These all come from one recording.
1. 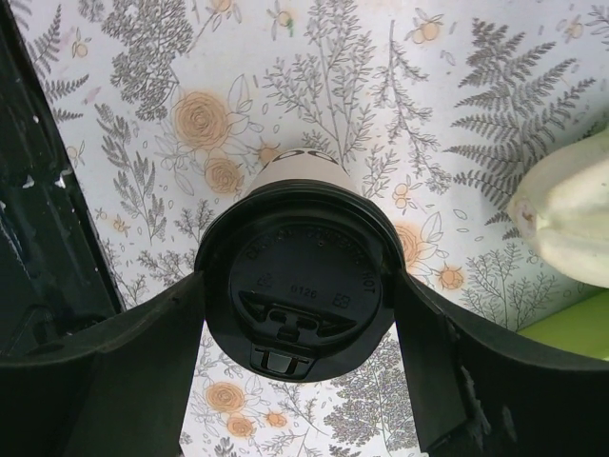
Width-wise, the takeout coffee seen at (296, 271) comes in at 8.7 centimetres.
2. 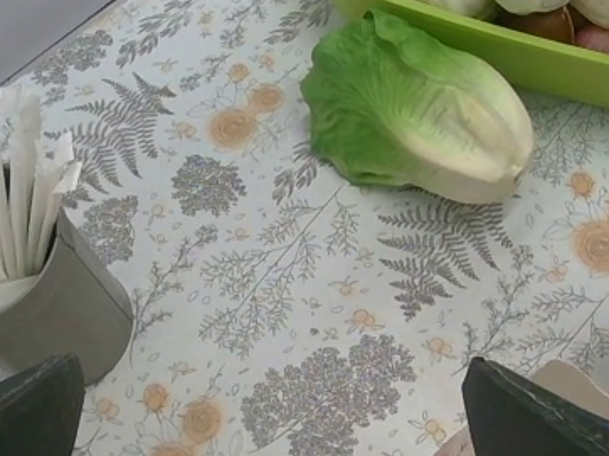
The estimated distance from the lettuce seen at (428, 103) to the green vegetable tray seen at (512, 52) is 9.7 centimetres.
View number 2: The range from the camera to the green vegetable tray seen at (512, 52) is 50.2 centimetres.
